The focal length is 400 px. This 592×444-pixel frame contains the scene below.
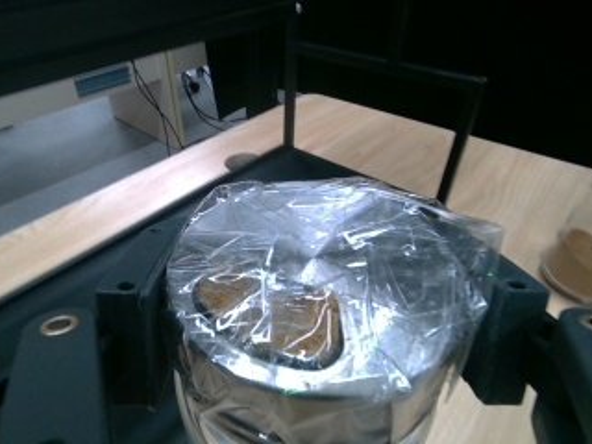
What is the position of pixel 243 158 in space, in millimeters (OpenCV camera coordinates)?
(-73, -87, 545)

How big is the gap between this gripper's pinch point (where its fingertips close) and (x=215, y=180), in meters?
0.39

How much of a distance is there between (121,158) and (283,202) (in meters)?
1.96

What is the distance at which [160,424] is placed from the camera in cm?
25.3

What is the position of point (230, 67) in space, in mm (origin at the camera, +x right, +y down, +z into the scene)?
(-233, -543, 1396)

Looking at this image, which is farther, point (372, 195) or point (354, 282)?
point (372, 195)

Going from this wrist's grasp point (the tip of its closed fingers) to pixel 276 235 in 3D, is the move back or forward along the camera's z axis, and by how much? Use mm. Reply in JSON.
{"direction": "back", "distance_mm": 24}

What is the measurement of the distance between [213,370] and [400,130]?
62.1 centimetres

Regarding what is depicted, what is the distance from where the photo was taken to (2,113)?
1.31 metres

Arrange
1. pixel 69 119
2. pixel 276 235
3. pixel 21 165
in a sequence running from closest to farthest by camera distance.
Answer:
pixel 276 235
pixel 21 165
pixel 69 119

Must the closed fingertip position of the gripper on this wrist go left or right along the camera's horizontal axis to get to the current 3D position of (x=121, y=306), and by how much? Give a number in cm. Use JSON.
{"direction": "left", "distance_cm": 3.0}

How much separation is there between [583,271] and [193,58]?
1.77m

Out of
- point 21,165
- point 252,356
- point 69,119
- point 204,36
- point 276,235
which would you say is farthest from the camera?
point 69,119

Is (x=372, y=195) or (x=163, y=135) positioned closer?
(x=372, y=195)

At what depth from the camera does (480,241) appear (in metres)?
0.09

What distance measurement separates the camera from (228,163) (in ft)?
1.74

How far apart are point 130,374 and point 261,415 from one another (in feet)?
0.09

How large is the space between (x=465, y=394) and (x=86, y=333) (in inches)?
11.51

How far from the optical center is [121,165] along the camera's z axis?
5.904ft

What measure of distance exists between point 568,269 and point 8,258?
1.671 feet

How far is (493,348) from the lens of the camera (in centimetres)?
8.1

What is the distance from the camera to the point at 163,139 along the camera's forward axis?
1.99 metres

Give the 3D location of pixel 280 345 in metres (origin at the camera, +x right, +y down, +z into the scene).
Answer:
(-0.003, 0.021, 0.068)

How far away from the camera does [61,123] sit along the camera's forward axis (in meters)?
2.17

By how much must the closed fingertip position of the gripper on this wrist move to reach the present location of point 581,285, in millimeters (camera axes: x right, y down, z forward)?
(233, 44, 235)

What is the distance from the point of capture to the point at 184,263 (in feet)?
0.27
